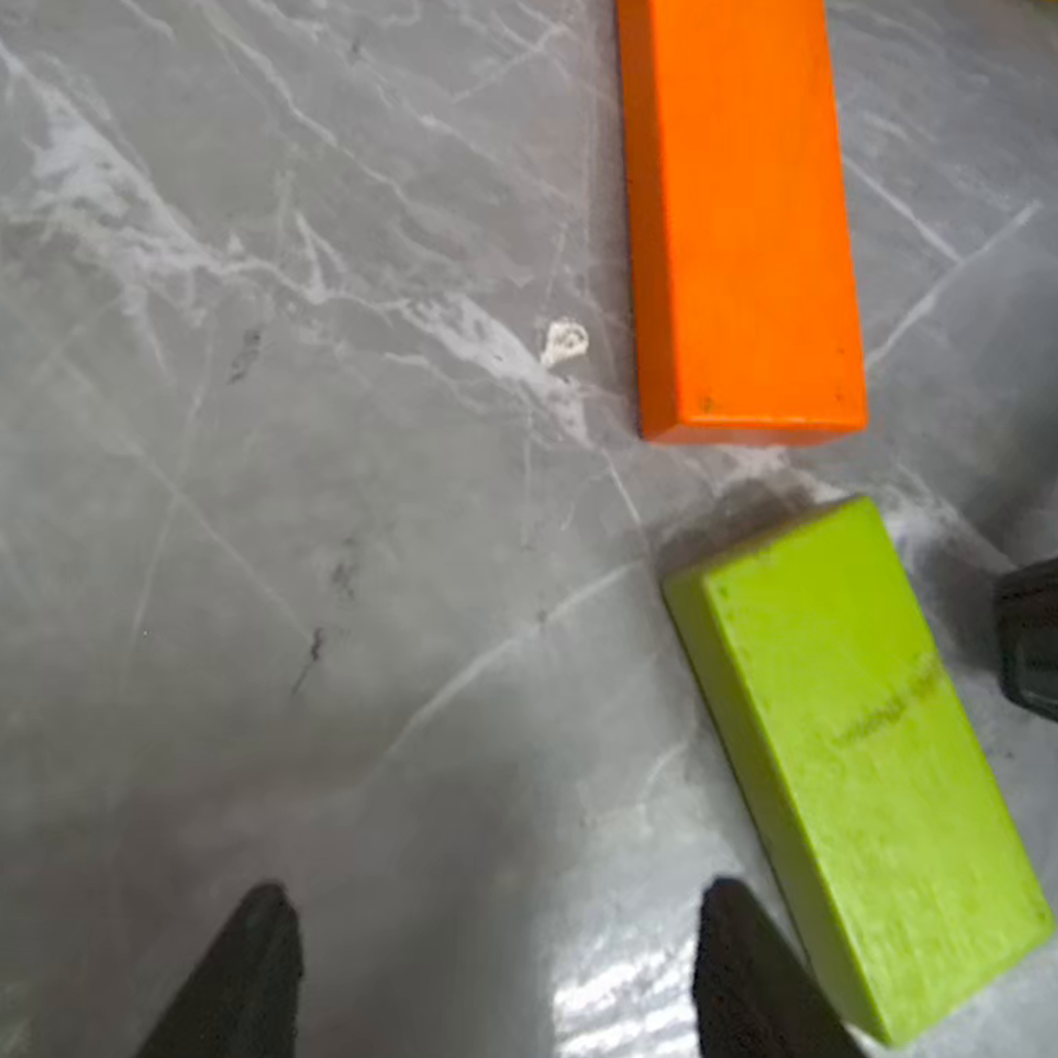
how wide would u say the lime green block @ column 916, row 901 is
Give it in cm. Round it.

Approx. 3 centimeters

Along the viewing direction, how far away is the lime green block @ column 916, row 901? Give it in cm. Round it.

Approx. 12 centimeters

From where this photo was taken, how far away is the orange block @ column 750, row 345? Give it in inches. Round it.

Approx. 5 inches

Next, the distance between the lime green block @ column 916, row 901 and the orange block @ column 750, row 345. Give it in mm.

Approx. 70 millimeters

